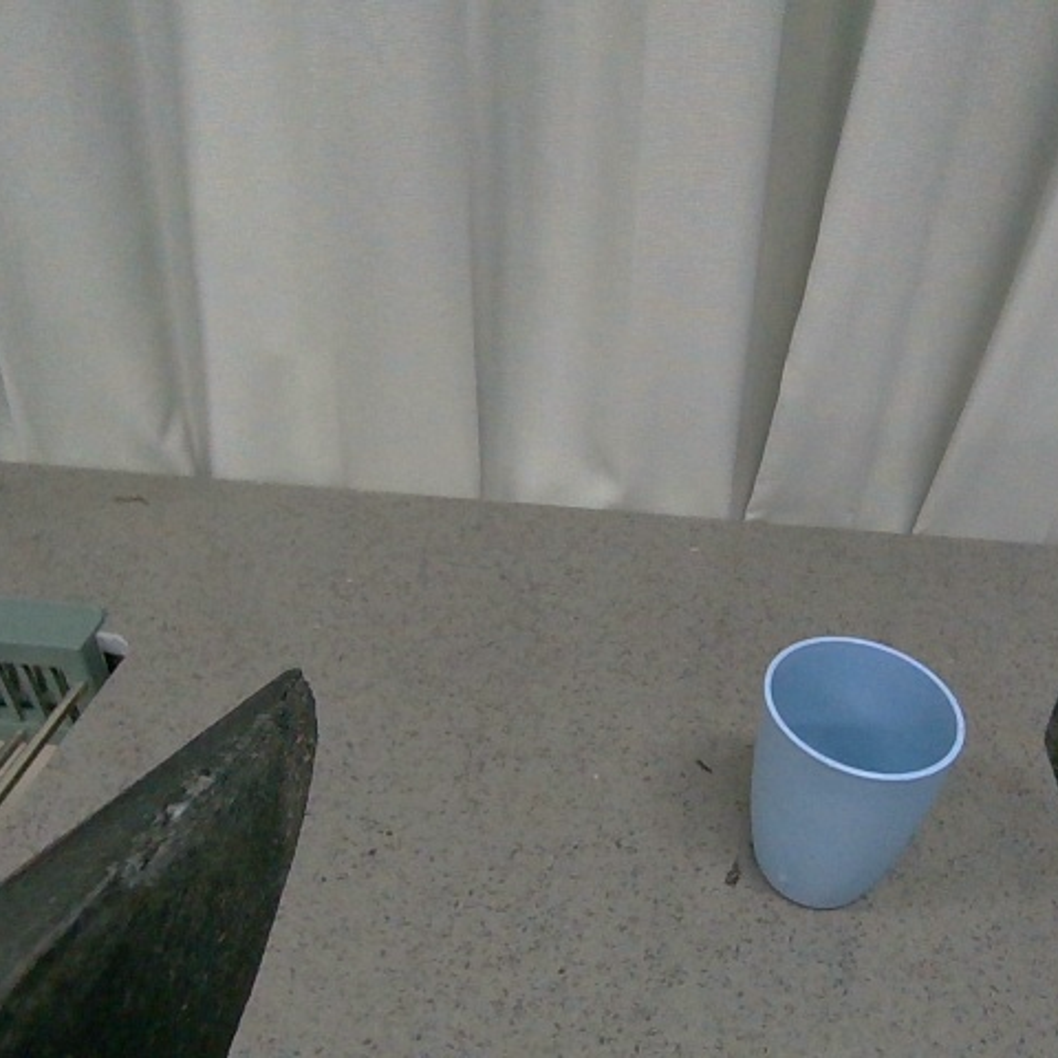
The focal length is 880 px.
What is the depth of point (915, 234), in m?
0.544
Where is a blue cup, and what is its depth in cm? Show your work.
Location: (862, 732)
Endpoints: (835, 906), (874, 642)
Apparent size = √((874 - 835)² + (906 - 642)²) = 267 px
Real size ≈ 11.5 cm
Distance = focal length × real size / apparent size = 880 × 11.5 / 267 = 37.9 cm
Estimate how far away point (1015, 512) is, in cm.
64.7
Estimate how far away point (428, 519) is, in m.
0.640
